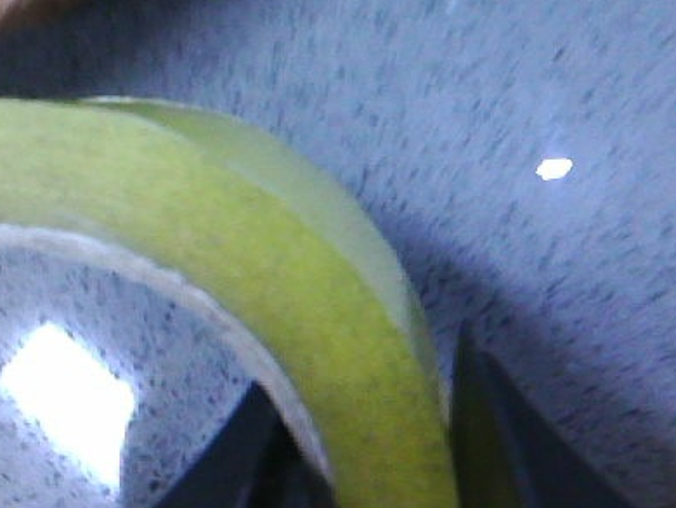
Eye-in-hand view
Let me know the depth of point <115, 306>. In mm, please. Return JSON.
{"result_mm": 243}

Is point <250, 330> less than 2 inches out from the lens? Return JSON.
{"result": false}

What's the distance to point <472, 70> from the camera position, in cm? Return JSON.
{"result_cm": 25}

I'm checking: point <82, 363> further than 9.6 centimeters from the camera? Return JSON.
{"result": true}

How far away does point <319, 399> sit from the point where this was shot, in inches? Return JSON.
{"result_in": 4}

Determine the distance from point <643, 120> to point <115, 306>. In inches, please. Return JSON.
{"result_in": 6}

